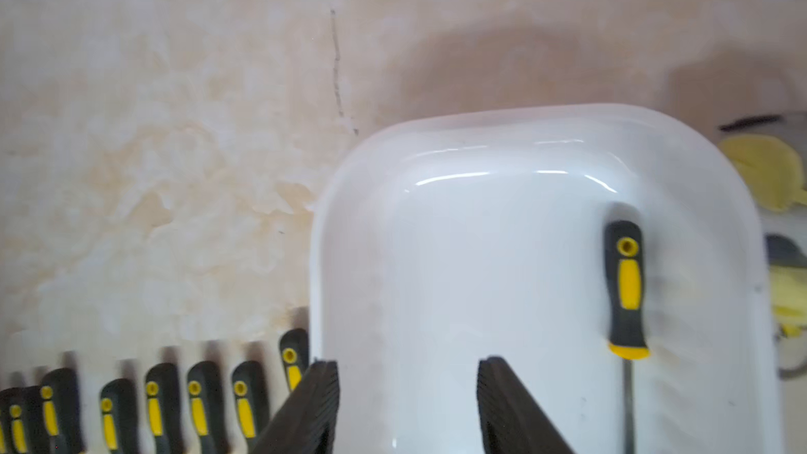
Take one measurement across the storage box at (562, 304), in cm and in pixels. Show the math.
Actual size ≈ 16.6 cm
Edges: (310, 306), (770, 303)
Size in the image = √((770 - 310)² + (306 - 303)²) = 460 px
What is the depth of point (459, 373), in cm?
19.1
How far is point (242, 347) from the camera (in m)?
0.23
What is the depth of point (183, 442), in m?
0.23
